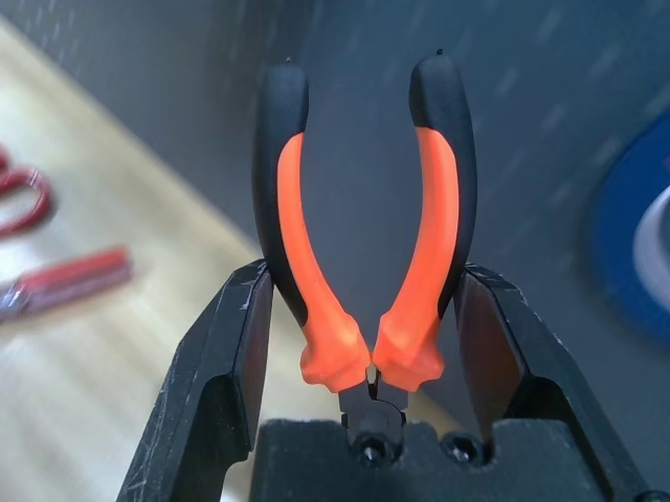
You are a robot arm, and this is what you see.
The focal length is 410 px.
Prompt: Work out whether the orange-and-black pliers at (x=436, y=220) or the point at (x=586, y=441) is the more distant one.
Response: orange-and-black pliers at (x=436, y=220)

Prompt: What distance is the point at (x=232, y=164) from the camera at? Answer in inches. Number only.
Response: 11.9

Prompt: Depth-wise, the point at (x=47, y=457) or the point at (x=431, y=198): which comes first?
Response: point at (x=431, y=198)

Prompt: Who is nearer to the camera, the point at (x=73, y=363) or the point at (x=498, y=52)?
Response: point at (x=498, y=52)

Prompt: What distance is the point at (x=451, y=124) from the camera at? Answer in inches. Number only.
Response: 4.4

